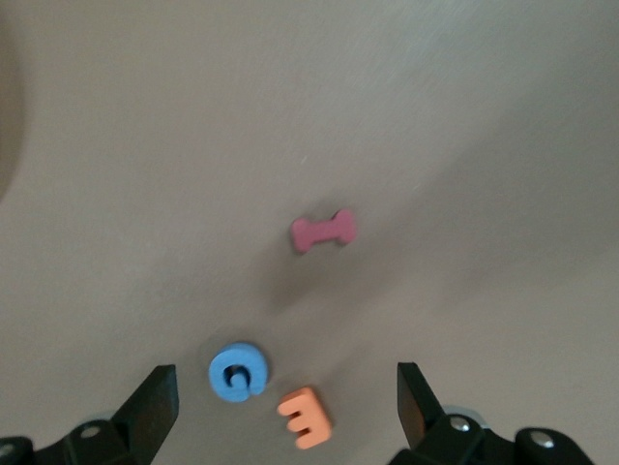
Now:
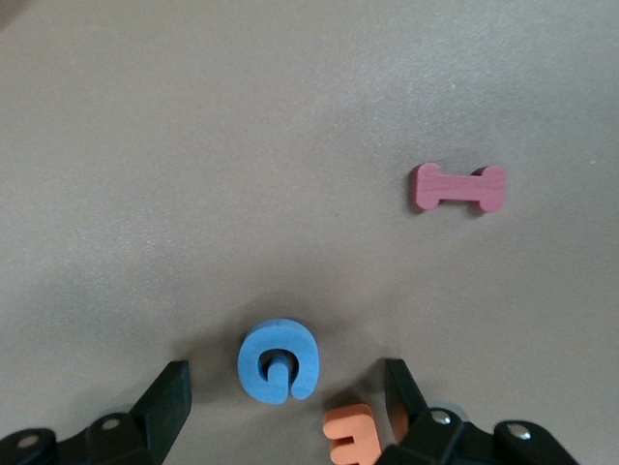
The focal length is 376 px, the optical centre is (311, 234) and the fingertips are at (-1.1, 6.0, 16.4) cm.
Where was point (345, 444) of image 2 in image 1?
[296, 416]
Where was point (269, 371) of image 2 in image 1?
[232, 380]
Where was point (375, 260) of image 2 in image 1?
[284, 291]
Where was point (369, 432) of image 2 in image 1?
[311, 405]
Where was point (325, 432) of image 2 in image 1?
[280, 411]
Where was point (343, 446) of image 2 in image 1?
[295, 418]
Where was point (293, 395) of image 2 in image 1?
[252, 393]
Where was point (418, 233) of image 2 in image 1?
[307, 266]
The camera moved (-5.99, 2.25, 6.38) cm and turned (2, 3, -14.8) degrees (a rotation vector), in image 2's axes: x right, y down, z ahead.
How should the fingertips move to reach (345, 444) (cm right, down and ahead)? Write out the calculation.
Same point in image 1: (296, 416)
Lens distortion: small
Without the rotation = (296, 416) rotated by (-2, -3, 14.8) degrees = (227, 421)
Shift in x = 227 - 345 = -118 px
Pixels from centre = 227 - 311 = -84 px
Depth = (focal length * move right - pixels from centre * move ahead) / shift = (376 * (-5.99) - (-84) * 6.38) / (-118) = (-2252.24 - (-535.92)) / (-118) = -1716.32 / (-118) = 14.5 cm
Right of the camera = (x - centre x) * depth / focal length = (345 - 311) * 14.5 / 376 = 1.3 cm
Down from the camera = (y - centre y) * depth / focal length = (444 - 234) * 14.5 / 376 = 8.1 cm
From the fingertips = (right, down, depth) - fingertips = (1.3, 8.1, 14.5) - (-1.1, 6.0, 16.4) = (2.4, 2.1, -1.9) cm
Between the fingers? no
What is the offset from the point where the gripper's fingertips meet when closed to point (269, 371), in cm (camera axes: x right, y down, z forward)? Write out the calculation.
Same point in image 1: (232, 380)
Lens distortion: small
Without the rotation = (232, 380) rotated by (-2, -3, 14.8) degrees = (173, 369)
Shift in x = 173 - 269 = -96 px
Pixels from centre = 173 - 311 = -138 px
Depth = (focal length * move right - pixels from centre * move ahead) / shift = (376 * (-5.99) - (-138) * 6.38) / (-96) = (-2252.24 - (-880.44)) / (-96) = -1371.8 / (-96) = 14.3 cm
Right of the camera = (x - centre x) * depth / focal length = (269 - 311) * 14.3 / 376 = -1.6 cm
Down from the camera = (y - centre y) * depth / focal length = (371 - 234) * 14.3 / 376 = 5.2 cm
From the fingertips = (right, down, depth) - fingertips = (-1.6, 5.2, 14.3) - (-1.1, 6.0, 16.4) = (-0.5, -0.8, -2.1) cm
Between the fingers? yes
